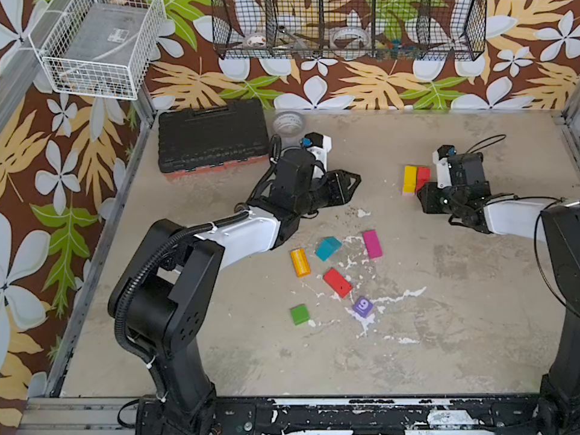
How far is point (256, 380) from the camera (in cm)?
80.9
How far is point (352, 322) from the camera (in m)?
0.871
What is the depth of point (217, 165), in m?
1.069
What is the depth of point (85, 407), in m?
0.785
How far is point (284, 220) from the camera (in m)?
0.702
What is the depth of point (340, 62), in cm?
114.0
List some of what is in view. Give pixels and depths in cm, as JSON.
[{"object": "red rectangular block", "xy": [333, 276], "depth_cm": 93.8}, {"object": "purple number nine cube", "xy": [363, 306], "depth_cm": 87.6}, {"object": "magenta block", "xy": [370, 237], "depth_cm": 99.2}, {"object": "black tool case", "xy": [190, 138], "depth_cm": 113.1}, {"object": "black wire basket", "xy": [285, 8], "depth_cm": 98.9}, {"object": "orange supermarket block", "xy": [300, 259], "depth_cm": 94.6}]
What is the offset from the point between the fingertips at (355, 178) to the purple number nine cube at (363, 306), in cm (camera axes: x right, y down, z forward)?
1.4, 25.2, -4.8
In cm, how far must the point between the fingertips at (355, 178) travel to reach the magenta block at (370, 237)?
15.6
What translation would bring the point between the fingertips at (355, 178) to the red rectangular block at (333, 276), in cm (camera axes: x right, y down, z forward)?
-4.7, 21.1, 1.4
